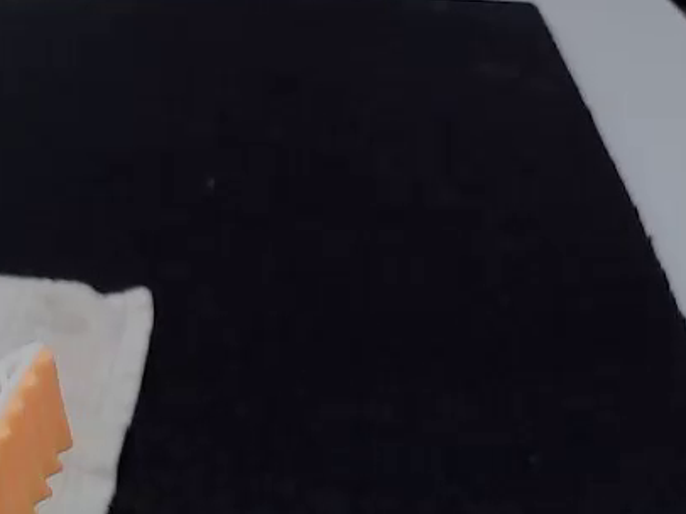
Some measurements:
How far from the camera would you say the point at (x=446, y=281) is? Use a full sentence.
The estimated depth of the point at (x=446, y=281) from the camera is 468 millimeters.
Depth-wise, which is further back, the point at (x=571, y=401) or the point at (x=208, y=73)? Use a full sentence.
Ranking the point at (x=571, y=401) and the point at (x=208, y=73) by depth, the farther comes out as the point at (x=208, y=73).
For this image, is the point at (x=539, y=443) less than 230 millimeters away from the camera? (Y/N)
N
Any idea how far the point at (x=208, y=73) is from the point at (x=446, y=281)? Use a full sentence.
The vector from the point at (x=208, y=73) to the point at (x=446, y=281) has a length of 296 millimeters.
